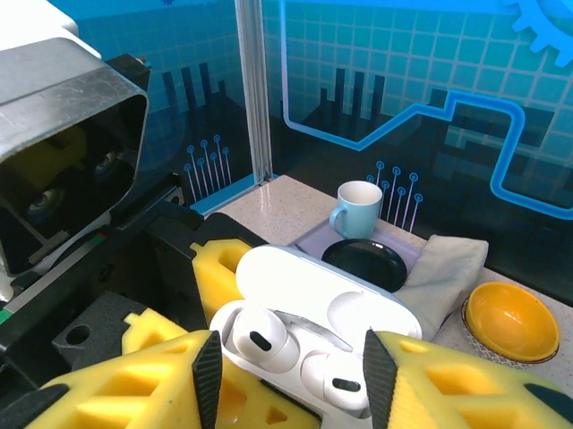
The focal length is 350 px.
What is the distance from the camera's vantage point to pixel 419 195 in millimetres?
680

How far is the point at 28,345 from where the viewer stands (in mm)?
95

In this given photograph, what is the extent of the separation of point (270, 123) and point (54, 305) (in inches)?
32.83

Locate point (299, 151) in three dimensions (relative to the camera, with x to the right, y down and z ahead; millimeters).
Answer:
(29, -164, 861)

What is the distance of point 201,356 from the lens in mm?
76

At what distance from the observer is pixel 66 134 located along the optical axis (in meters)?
0.075

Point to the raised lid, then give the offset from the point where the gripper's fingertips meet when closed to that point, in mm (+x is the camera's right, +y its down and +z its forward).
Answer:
[313,281], offset (7, -15, 14)

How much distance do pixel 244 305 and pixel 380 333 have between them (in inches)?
1.79

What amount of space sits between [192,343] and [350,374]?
46mm

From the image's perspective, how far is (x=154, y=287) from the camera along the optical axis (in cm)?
13.8

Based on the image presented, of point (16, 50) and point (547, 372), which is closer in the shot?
point (16, 50)

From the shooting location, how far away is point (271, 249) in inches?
4.10

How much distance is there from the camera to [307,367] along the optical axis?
0.100 m

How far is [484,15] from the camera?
48.1 centimetres

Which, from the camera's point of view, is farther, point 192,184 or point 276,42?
point 192,184

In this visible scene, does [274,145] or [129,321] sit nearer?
[129,321]

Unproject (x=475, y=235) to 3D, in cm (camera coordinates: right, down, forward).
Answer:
(34.3, 3.2, 63.5)

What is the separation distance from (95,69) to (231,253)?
0.232ft
